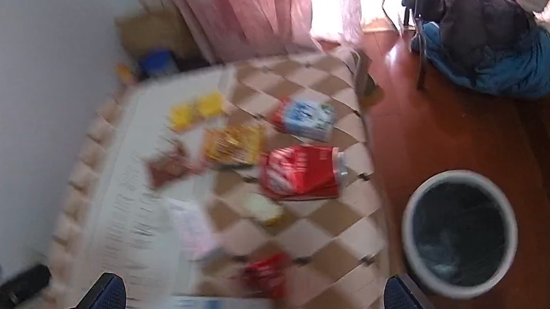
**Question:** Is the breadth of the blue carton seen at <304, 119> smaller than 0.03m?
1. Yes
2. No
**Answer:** 2. No

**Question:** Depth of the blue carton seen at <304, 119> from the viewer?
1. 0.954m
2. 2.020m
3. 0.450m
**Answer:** 3. 0.450m

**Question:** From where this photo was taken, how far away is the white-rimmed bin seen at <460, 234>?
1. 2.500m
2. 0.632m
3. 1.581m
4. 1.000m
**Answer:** 2. 0.632m

